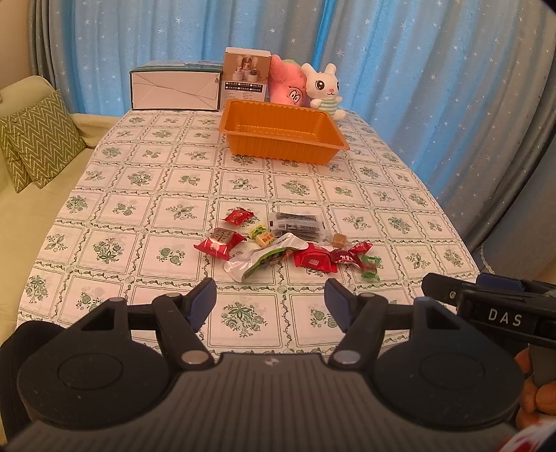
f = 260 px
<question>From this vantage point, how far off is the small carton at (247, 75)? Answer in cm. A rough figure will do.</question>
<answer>Around 67 centimetres.</answer>
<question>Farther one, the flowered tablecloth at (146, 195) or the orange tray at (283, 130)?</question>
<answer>The orange tray.</answer>
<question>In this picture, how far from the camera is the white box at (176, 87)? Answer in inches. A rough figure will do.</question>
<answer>Around 25 inches.</answer>
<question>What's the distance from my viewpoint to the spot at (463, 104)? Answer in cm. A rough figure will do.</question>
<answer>Around 84 centimetres.</answer>
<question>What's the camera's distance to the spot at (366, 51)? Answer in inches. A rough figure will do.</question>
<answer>Around 30 inches.</answer>
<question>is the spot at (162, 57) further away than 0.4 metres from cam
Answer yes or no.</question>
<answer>Yes.</answer>
